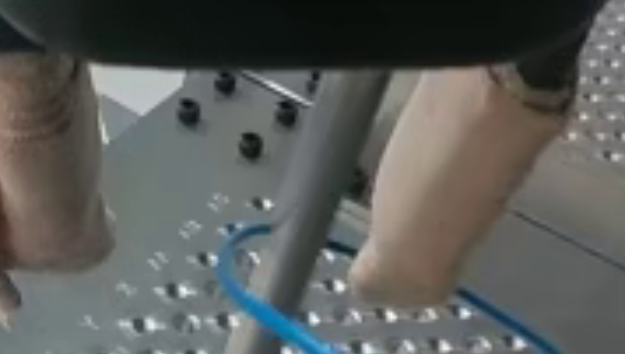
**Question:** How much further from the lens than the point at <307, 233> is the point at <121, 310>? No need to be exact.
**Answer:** Around 124 mm, I think.

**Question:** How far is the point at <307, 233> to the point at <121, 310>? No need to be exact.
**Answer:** Looks like 141 mm.

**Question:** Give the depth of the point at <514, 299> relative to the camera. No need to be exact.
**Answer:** 392 mm, roughly.

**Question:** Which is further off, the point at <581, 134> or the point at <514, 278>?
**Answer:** The point at <581, 134> is more distant.

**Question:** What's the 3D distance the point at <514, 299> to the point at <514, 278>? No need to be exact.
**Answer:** Looks like 11 mm.

